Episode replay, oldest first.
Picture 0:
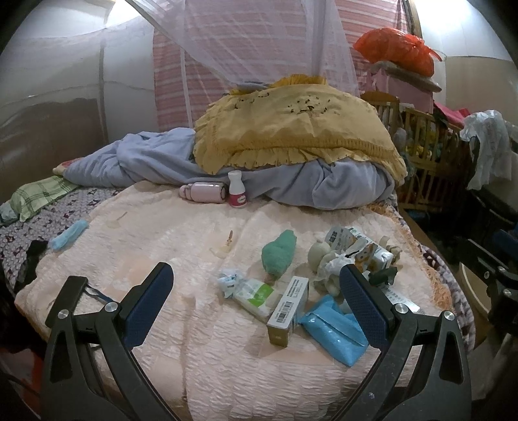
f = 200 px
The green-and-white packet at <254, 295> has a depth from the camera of thirty-one centimetres.
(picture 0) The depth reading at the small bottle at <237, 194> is fifty-nine centimetres.
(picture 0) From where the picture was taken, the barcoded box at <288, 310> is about twenty-four centimetres away.
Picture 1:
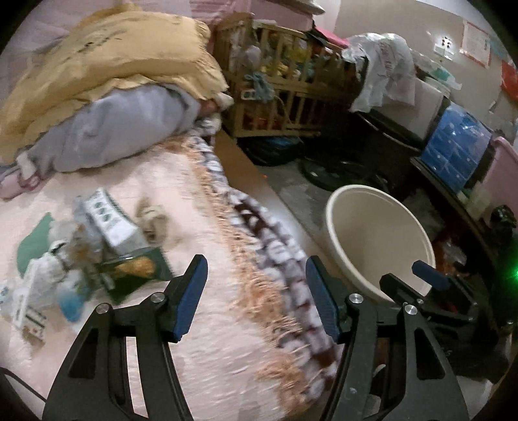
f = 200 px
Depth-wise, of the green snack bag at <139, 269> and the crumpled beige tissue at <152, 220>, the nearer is the green snack bag.
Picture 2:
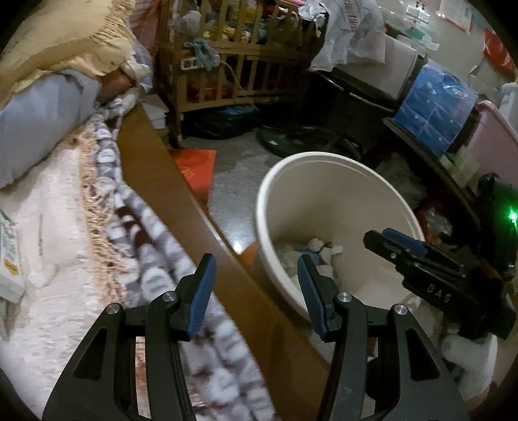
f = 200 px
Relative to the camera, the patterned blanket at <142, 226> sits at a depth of fifteen centimetres.
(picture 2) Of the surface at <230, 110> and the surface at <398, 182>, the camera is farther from the surface at <230, 110>.
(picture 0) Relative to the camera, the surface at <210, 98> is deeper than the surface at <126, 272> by one hundred one centimetres.
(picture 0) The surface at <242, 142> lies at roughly fifty-six centimetres from the camera.
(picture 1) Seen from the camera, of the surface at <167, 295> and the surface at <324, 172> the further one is the surface at <324, 172>.
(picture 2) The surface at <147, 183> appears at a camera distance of twenty centimetres.
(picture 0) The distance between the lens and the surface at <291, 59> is fifty-three centimetres.
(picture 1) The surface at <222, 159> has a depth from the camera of thirty-eight centimetres.
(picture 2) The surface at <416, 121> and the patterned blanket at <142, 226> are ninety-four centimetres apart.
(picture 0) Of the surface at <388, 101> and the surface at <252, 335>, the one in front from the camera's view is the surface at <252, 335>.
